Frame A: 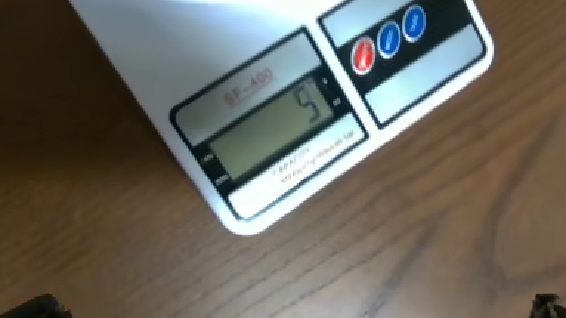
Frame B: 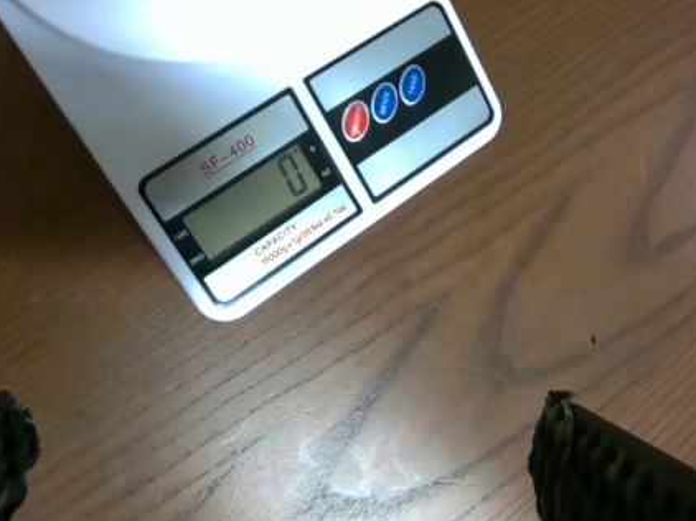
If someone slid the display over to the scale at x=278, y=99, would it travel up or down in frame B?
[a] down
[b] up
[b]
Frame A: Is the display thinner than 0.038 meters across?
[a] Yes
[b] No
[a]
